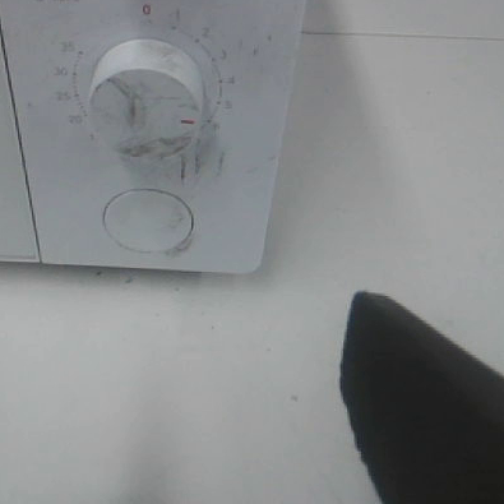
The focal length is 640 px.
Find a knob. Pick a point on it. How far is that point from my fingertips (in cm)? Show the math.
Where the fingertips would meet: at (161, 339), depth ≈ 12.0 cm
Knob: at (148, 83), depth ≈ 19.1 cm
Forward = object depth - fingertip depth = 19.1 - 12.0 = 7.1 cm
Right of the fingertips ≈ -0.4 cm
Down from the fingertips ≈ -5.8 cm
Distance = sqrt(forward^2 + right^2 + down^2) = sqrt(7.1^2 + (-0.4)^2 + (-5.8)^2) = 9.2 cm
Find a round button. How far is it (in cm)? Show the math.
Location: (144, 220)
Opposite edges: (103, 221), (193, 221)
Size in pixels = 193 - 103 = 90 px
Actual size ≈ 3.6 cm
Distance from the camera = focal length * actual size / size in pixels = 640 * 3.6 / 90 = 25.6 cm
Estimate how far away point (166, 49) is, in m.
0.197
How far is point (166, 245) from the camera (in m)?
0.262
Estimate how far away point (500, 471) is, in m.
0.072
